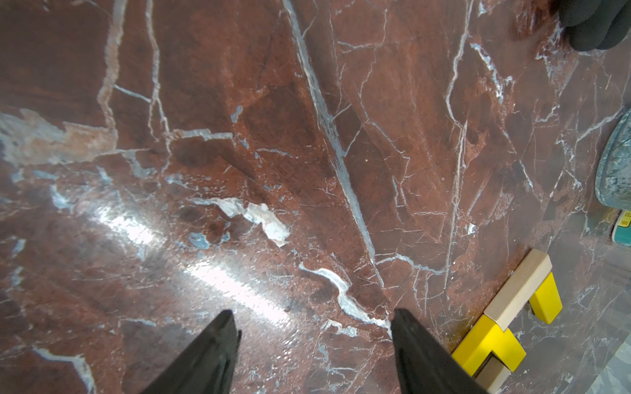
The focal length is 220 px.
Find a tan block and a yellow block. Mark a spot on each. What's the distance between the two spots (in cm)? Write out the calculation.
Tan block: pixel (533, 270), depth ≈ 23.9 cm
Yellow block: pixel (485, 339), depth ≈ 23.6 cm
Gap across the image ≈ 8.8 cm
Depth gap = 23.9 − 23.6 = 0.3 cm
Straight-line distance = √(gap across the image² + depth gap²) = √(8.8² + 0.3²) = 8.8 cm
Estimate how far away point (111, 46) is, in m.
0.086
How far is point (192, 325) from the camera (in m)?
0.127
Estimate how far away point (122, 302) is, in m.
0.111
